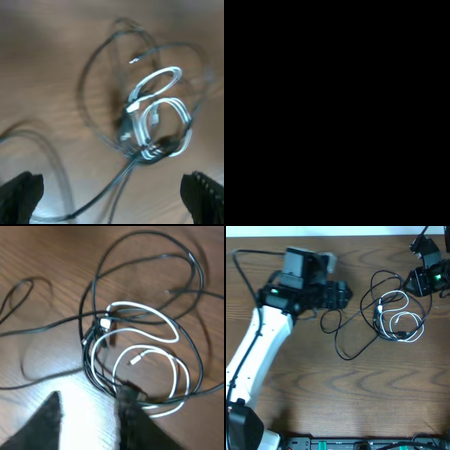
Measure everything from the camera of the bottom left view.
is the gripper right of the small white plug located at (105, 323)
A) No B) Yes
A)
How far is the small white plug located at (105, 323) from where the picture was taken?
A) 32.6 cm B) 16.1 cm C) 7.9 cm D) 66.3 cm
A)
